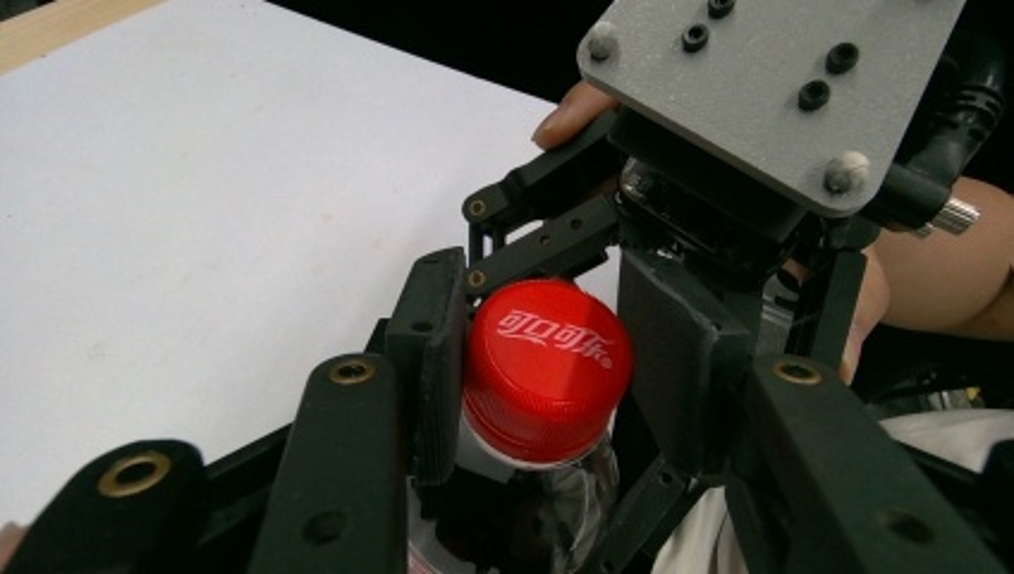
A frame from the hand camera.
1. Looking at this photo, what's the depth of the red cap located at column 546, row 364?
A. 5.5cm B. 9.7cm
B
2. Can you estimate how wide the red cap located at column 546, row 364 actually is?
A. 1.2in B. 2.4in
A
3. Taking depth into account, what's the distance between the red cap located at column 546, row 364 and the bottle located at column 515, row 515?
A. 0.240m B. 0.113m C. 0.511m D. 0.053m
D
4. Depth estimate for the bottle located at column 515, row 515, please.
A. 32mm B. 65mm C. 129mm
C
